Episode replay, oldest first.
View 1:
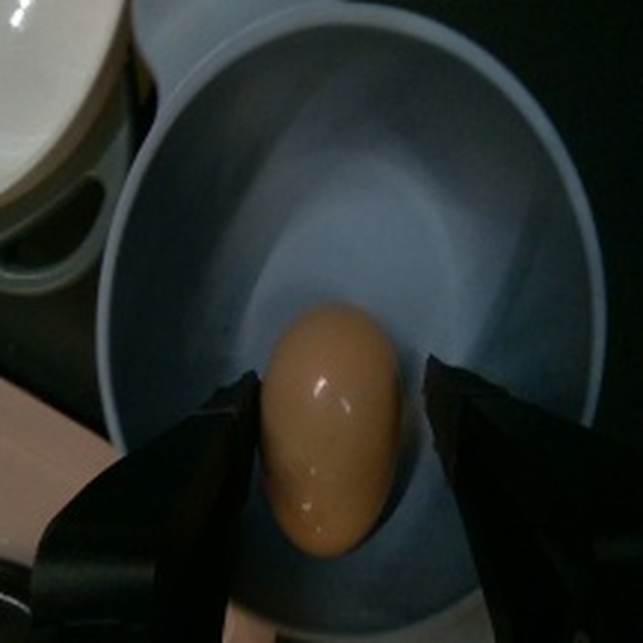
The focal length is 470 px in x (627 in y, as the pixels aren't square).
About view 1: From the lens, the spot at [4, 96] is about 15.1 cm away.
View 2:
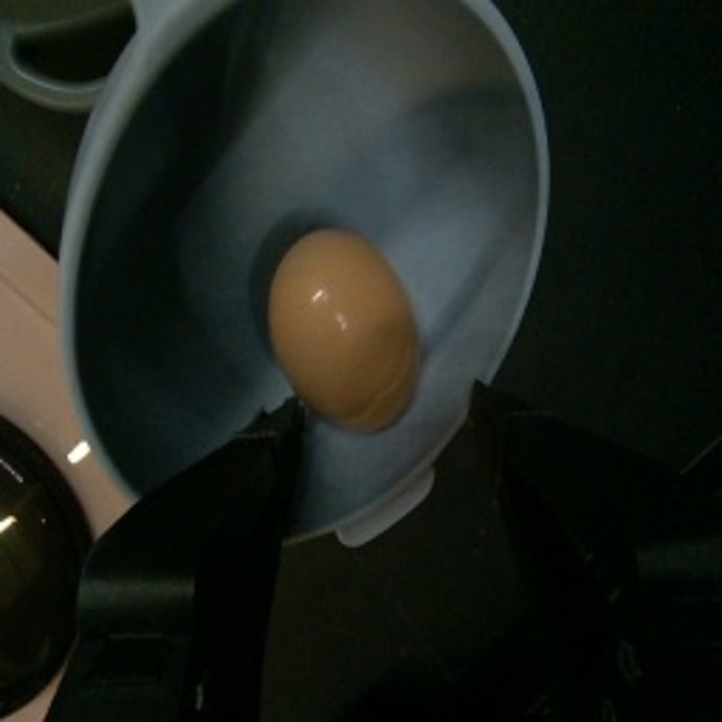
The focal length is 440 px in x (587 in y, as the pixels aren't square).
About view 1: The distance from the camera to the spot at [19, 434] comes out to 16.2 cm.
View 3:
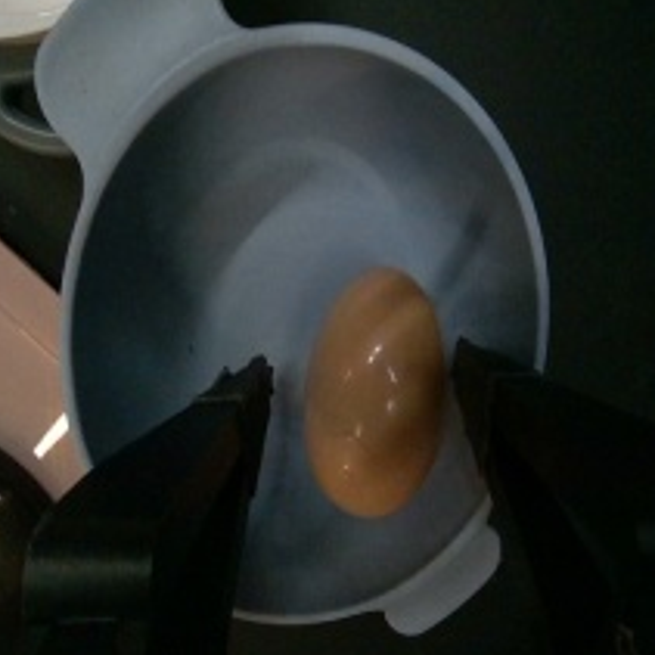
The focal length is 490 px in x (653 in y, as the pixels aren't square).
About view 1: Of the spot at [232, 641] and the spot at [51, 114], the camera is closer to the spot at [51, 114].
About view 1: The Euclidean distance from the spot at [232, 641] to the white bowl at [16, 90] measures 16.7 cm.
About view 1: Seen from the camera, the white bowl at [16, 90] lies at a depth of 15.1 cm.
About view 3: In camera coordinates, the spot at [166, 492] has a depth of 8.2 cm.
